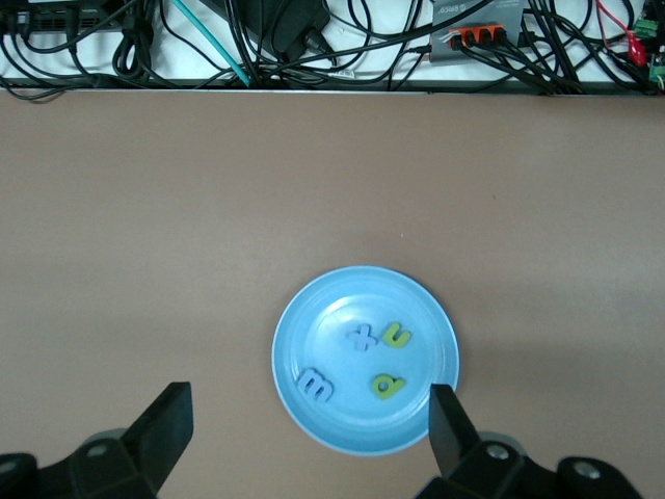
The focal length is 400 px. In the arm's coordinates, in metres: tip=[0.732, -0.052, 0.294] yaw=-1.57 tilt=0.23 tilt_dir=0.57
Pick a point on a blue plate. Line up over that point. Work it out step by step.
Blue plate: at (313, 313)
Spot straight below the gripper: (360, 337)
Offset right in the image ≈ -0.053 m
Offset up in the image ≈ 0.027 m
Image right, in the arm's axes = (cos(yaw), sin(yaw)) = (cos(-1.57), sin(-1.57)) = (0.001, -1.000)
Image up, in the arm's axes = (-sin(yaw), cos(yaw)) = (1.000, 0.001)
Move = offset right × image right + offset up × image up = -0.053 × (0.001, -1.000) + 0.027 × (1.000, 0.001) = (0.027, 0.053) m
Goal = tip + move = (0.732, -0.052) + (0.027, 0.053) = (0.759, 0.001) m
Length of the move = √(0.027² + 0.053²) = 0.059 m
Lined up already (within 0.02 m)? 0.059 ≥ 0.02, so no
